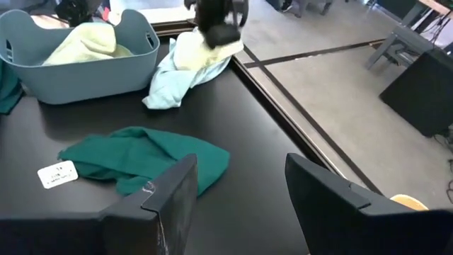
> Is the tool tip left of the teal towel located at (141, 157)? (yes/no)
No.
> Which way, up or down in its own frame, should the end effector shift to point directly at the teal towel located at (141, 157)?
Down.
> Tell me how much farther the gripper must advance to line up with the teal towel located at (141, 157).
About 26.4 centimeters.
